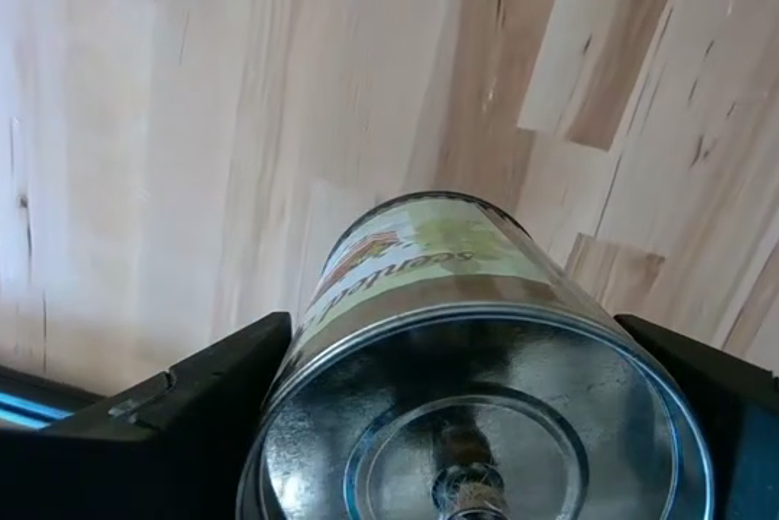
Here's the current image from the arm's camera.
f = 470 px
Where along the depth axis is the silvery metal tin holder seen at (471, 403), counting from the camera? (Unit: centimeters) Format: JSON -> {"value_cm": 7.7}
